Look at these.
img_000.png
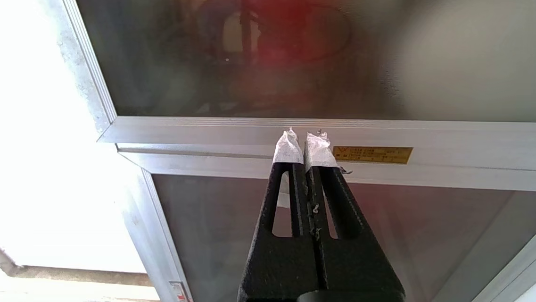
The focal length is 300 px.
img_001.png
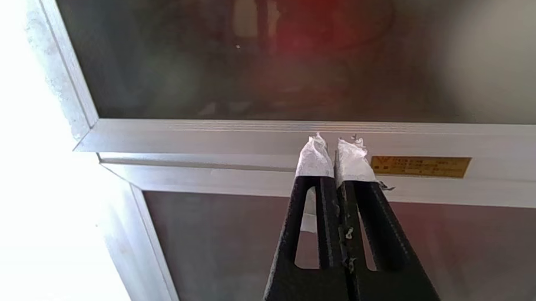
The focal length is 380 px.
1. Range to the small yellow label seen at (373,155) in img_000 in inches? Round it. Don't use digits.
Thirteen inches.
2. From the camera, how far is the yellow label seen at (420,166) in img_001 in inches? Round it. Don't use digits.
Twelve inches.
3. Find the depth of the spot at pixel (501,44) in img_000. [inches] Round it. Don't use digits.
Ten inches.
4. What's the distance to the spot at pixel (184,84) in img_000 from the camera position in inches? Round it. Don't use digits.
Twelve inches.
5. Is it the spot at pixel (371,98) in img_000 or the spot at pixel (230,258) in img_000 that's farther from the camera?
The spot at pixel (230,258) in img_000.
